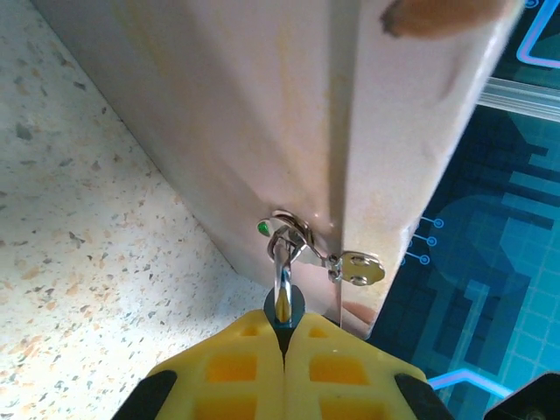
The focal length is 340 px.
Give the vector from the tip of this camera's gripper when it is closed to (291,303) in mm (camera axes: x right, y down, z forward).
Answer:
(2, -10, -3)

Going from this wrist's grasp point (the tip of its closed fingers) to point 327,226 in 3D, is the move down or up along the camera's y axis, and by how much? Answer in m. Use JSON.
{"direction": "up", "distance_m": 0.030}

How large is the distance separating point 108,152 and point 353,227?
0.074 meters

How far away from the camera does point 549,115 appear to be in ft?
1.997

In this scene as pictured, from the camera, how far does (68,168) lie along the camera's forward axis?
0.090 metres

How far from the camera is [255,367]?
68mm

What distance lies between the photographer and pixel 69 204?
3.69 inches

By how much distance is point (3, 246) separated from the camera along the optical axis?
3.23 inches

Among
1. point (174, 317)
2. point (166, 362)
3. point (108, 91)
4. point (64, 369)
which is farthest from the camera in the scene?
point (174, 317)

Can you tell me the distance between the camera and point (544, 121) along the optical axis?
0.623 meters

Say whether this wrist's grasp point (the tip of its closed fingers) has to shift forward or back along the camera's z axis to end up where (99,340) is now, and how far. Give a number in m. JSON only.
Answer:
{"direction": "forward", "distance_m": 0.030}

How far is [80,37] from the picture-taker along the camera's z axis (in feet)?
0.236

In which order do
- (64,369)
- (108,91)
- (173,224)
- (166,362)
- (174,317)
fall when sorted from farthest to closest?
1. (174,317)
2. (173,224)
3. (64,369)
4. (108,91)
5. (166,362)

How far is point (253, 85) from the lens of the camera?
0.180 ft

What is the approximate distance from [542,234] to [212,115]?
0.699m

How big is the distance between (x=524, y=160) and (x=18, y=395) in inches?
29.62

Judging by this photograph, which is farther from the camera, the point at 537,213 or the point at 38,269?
the point at 537,213

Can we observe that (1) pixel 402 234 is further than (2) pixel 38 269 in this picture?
No

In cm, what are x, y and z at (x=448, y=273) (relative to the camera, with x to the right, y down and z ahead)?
(30.5, 11.6, 61.3)

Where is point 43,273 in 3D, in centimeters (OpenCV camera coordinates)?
(-6.6, 1.8, 9.4)

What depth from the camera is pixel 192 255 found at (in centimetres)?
16.0

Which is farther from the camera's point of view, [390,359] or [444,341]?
[444,341]

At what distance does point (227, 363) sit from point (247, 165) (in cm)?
4.3

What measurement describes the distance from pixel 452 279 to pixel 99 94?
64.9 cm

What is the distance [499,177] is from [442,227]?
0.454 feet

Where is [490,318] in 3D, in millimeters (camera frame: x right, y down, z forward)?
(361, 186, 578)

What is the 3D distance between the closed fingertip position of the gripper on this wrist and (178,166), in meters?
0.059
